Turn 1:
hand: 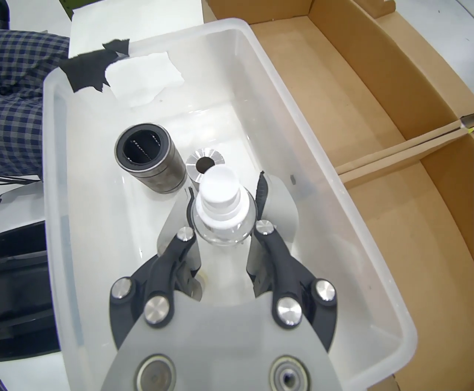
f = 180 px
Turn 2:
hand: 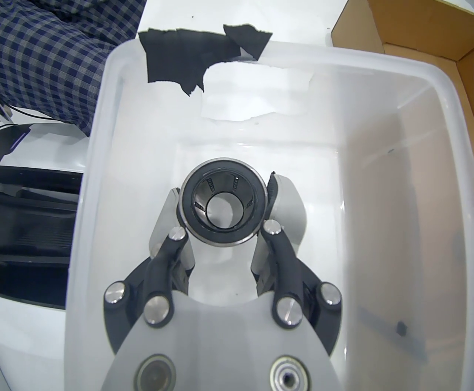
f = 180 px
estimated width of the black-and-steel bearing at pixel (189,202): 0.052 m
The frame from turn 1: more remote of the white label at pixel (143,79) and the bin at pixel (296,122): the white label
